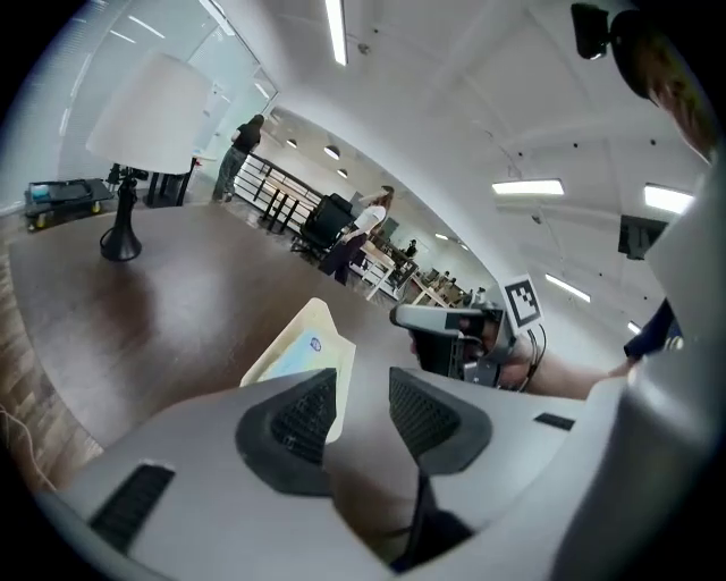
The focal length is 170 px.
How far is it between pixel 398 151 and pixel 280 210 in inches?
99.67

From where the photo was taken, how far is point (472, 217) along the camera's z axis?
11.427 feet

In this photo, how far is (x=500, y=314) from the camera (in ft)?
0.560

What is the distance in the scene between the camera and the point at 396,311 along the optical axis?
0.683ft

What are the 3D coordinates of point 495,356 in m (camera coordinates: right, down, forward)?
(0.154, 0.080, 0.164)

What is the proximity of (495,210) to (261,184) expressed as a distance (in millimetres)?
5315

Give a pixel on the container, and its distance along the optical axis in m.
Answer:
(297, 340), 0.242 m

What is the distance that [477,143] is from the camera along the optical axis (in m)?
2.250

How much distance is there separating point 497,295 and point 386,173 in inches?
145.97

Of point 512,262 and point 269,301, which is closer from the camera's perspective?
point 269,301

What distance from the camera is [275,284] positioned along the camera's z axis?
47.9cm

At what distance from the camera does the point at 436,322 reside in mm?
196

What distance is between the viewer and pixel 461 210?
3.406 metres

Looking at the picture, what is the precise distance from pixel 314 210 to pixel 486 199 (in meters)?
3.862

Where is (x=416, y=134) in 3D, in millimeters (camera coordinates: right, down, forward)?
(1089, -3105, 2690)

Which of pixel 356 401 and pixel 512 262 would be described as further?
pixel 512 262

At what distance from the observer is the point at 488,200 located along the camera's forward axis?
130.26 inches

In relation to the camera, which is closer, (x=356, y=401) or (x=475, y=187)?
(x=356, y=401)
